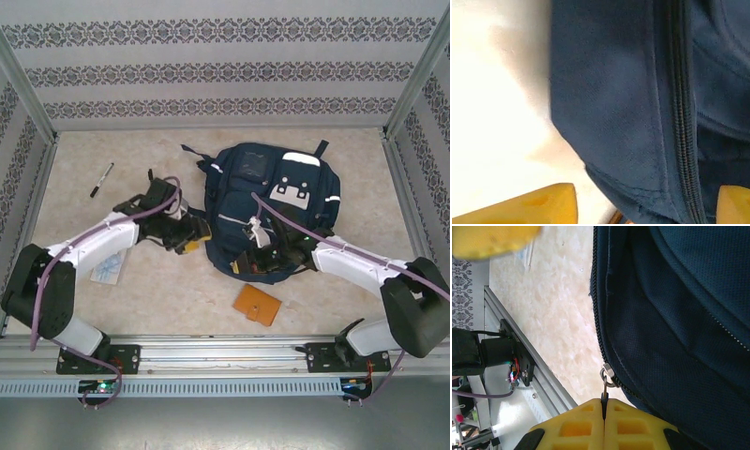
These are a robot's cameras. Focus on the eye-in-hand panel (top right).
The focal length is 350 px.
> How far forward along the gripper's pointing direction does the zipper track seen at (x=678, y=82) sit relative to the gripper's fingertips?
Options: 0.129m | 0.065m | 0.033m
0.033m
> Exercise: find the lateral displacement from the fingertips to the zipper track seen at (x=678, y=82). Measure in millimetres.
Right by 10mm.
